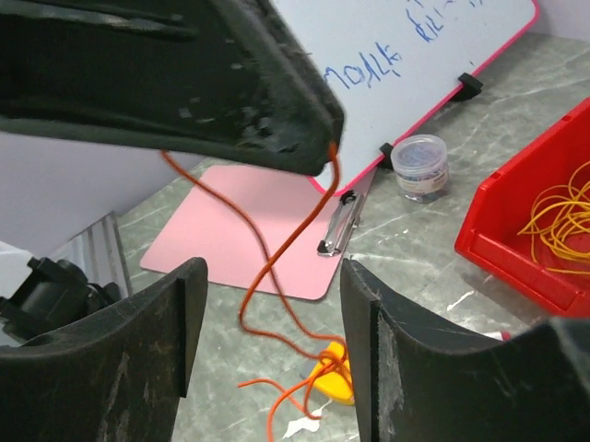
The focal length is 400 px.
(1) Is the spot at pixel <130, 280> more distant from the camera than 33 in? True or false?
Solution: false
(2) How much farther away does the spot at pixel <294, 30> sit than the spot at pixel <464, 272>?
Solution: 4.1 in
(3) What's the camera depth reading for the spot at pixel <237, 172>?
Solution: 25.8 in
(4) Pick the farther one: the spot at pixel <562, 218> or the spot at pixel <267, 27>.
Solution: the spot at pixel <562, 218>
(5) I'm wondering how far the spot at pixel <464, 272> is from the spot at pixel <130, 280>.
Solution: 17.7 in
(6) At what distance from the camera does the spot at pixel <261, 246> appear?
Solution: 20.3 in
